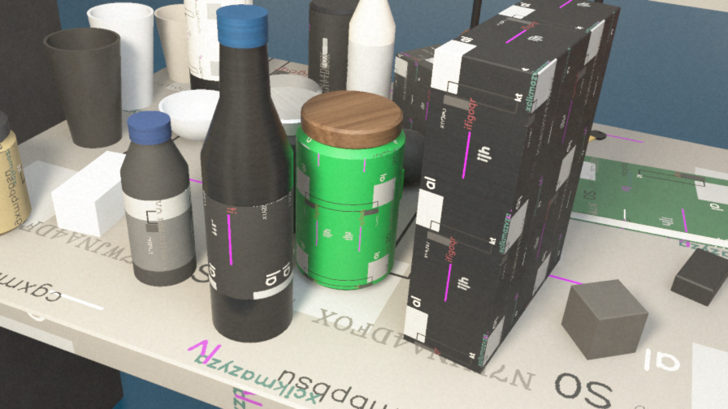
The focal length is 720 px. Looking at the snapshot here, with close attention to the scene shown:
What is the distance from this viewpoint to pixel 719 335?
1.806 feet

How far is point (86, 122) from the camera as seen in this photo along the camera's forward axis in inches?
28.85

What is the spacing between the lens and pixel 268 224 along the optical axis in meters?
0.468

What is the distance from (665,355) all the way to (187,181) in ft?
1.236

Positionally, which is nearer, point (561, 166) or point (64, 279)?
point (561, 166)

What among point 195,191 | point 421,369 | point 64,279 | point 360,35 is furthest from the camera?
point 360,35

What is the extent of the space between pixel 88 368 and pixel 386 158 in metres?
1.130

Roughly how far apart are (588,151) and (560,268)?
24.2 cm

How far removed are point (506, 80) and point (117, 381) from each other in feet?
4.476

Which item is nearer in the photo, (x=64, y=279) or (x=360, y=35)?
(x=64, y=279)

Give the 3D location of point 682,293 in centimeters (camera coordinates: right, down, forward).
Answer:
(26.1, 7.3, 58.8)

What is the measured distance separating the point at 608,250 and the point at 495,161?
0.270 meters

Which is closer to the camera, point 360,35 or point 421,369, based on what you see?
point 421,369

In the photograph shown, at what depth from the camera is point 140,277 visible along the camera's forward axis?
0.565m

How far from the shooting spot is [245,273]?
1.583 feet

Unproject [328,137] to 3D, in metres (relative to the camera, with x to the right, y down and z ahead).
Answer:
(-0.025, -0.047, 0.502)

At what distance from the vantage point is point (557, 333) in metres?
0.542

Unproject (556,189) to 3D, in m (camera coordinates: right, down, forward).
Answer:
(0.140, -0.011, 0.520)

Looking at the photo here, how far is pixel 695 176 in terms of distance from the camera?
2.463 ft

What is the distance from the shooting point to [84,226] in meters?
0.614

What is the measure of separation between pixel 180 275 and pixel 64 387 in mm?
957

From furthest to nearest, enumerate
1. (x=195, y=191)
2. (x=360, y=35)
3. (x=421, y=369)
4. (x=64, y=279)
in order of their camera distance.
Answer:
(x=360, y=35)
(x=195, y=191)
(x=64, y=279)
(x=421, y=369)

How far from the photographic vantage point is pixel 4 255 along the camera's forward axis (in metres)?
0.588
